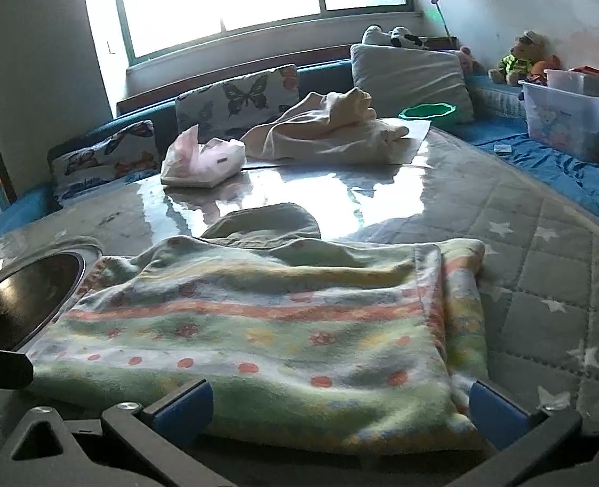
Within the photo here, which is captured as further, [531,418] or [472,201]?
[472,201]

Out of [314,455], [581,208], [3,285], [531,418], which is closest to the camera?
[531,418]

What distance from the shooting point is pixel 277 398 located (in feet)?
0.533

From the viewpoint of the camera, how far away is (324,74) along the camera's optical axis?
1.896 meters

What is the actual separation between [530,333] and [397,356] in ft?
0.277

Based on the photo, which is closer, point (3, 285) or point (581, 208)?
point (581, 208)

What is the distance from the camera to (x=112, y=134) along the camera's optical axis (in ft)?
6.096

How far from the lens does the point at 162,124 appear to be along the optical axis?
6.090ft

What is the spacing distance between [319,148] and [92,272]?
1.042 feet

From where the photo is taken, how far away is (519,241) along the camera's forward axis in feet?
0.873

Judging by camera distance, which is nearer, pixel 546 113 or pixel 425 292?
pixel 425 292

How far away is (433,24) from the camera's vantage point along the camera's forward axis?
2.339 metres

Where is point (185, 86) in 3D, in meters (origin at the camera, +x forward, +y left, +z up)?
(2.146, 0.682, 0.928)

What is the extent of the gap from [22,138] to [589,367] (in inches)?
100.27

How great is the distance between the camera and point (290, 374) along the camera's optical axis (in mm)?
177

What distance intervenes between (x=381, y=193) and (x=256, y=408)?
27.4 centimetres

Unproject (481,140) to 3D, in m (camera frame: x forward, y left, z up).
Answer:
(1.443, -0.718, 0.434)

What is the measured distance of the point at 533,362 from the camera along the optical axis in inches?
6.66

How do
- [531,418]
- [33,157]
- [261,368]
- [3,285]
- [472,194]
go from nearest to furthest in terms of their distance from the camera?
1. [531,418]
2. [261,368]
3. [472,194]
4. [3,285]
5. [33,157]

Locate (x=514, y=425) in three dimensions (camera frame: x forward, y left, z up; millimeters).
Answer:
(84, -55, -47)

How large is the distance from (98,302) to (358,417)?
0.222m

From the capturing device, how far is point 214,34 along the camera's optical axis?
248.4cm

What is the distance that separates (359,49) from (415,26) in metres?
1.030
